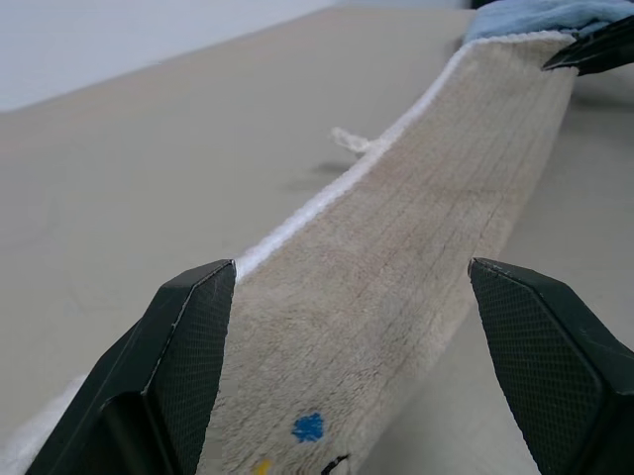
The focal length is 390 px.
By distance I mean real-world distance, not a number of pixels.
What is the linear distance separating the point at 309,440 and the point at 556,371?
0.262 feet

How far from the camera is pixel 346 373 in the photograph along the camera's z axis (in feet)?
0.447

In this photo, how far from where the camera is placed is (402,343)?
14.7 centimetres

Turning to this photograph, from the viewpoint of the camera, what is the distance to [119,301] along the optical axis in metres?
0.201

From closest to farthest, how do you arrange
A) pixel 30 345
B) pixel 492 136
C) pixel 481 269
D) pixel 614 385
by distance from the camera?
1. pixel 614 385
2. pixel 481 269
3. pixel 30 345
4. pixel 492 136

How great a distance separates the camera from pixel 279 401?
0.127m

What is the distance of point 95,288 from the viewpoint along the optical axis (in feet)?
0.698

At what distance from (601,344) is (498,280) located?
0.028 m

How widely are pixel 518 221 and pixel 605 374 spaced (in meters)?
0.159

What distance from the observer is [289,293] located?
16.0 centimetres

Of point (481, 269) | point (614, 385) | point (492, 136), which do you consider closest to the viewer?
point (614, 385)

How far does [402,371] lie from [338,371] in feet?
0.076

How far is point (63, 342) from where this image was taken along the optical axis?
7.26 inches

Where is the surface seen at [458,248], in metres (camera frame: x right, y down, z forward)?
(0.066, 0.005, 0.184)

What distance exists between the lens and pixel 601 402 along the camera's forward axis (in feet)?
0.189

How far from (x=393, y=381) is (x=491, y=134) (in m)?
0.197

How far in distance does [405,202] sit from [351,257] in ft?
0.179

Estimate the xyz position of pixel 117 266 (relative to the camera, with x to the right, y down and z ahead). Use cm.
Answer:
(-11.6, 1.6, 22.5)

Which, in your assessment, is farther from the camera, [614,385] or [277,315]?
[277,315]

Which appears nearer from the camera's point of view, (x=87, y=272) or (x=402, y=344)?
(x=402, y=344)

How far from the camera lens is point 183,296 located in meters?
0.073

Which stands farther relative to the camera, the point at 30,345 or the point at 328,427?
the point at 30,345

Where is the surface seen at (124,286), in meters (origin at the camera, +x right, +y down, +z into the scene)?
(-0.104, 0.026, 0.210)
